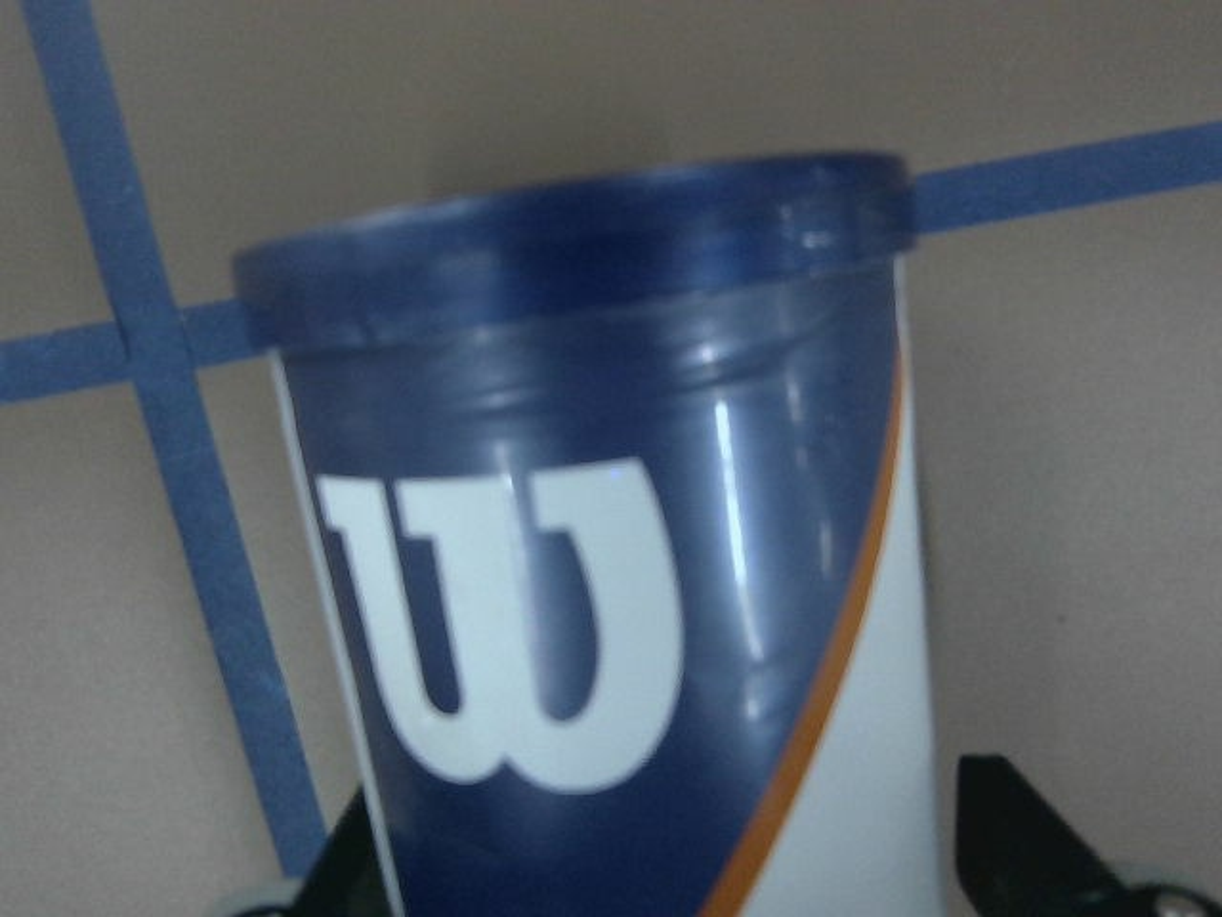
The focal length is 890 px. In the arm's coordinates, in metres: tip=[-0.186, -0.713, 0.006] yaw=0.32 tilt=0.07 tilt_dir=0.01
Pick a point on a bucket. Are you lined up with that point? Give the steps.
Bucket: pixel (611, 574)
Spot straight below the gripper: (676, 763)
Gap right in the image: about -0.015 m
Gap up in the image: about 0.053 m
Image right, in the arm's axes = (cos(yaw), sin(yaw)) = (cos(0.32), sin(0.32)) = (0.949, 0.315)
Image up, in the arm's axes = (-sin(yaw), cos(yaw)) = (-0.315, 0.949)
Move = gap right * image right + gap up * image up = -0.015 * (0.949, 0.315) + 0.053 * (-0.315, 0.949) = (-0.031, 0.046) m
Target = tip + move = (-0.186, -0.713) + (-0.031, 0.046) = (-0.217, -0.667) m
Length of the move = sqrt((-0.031)^2 + 0.046^2) = 0.055 m
Lined up (within 0.02 m)? 0.055 >= 0.02, so no
